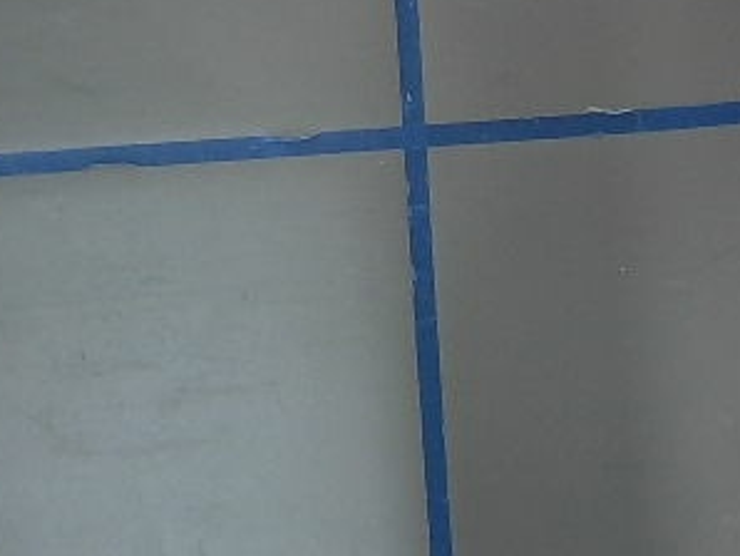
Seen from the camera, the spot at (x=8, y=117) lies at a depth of 498 millimeters.
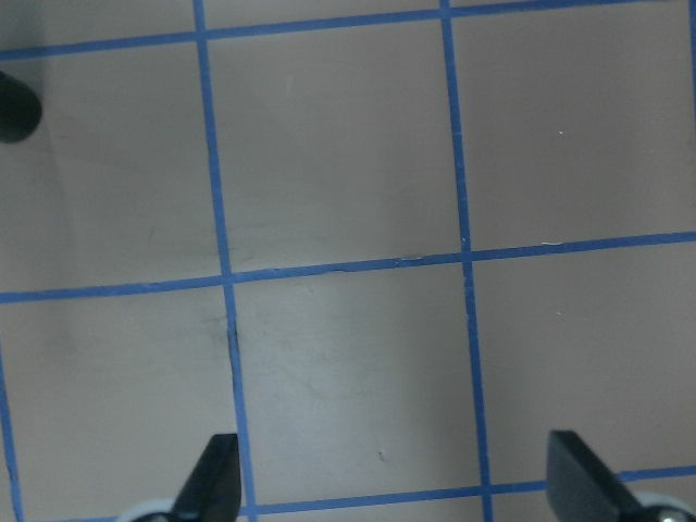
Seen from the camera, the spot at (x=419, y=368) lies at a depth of 508 millimeters.
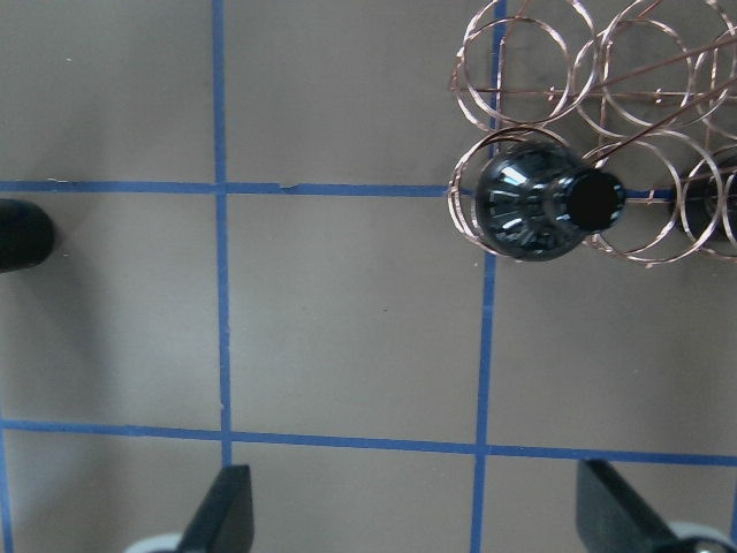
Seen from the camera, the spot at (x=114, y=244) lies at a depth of 501 millimeters.
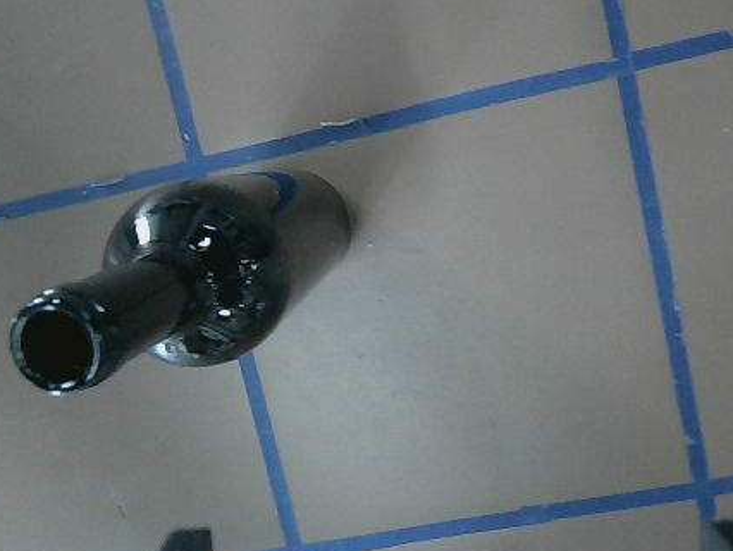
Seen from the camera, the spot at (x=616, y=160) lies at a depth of 417 millimeters.
